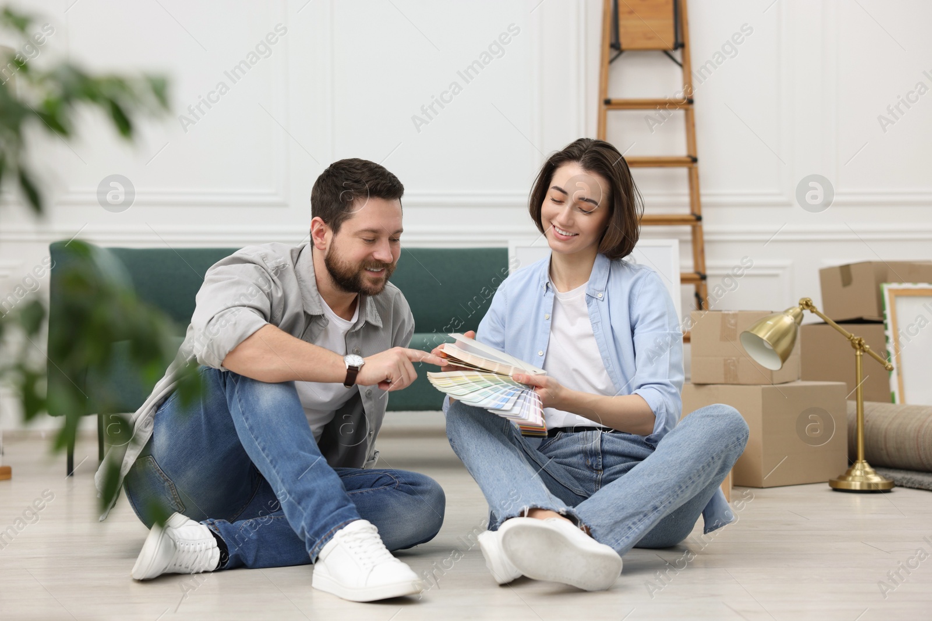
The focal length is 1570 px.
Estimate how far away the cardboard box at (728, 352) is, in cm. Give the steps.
Endpoints: (690, 347), (800, 347)
Real size ≈ 37.6 cm
Size in the image = 800 - 690 = 110 px
Distance = focal length · real size / size in the image = 1570 · 37.6 / 110 = 536.7 cm
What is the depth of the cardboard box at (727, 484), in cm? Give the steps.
Endpoints: (731, 470), (727, 501)
Real size ≈ 9.3 cm
Size in the image = √((731 - 727)² + (501 - 470)²) = 31 px
Distance = focal length · real size / size in the image = 1570 · 9.3 / 31 = 471.0 cm
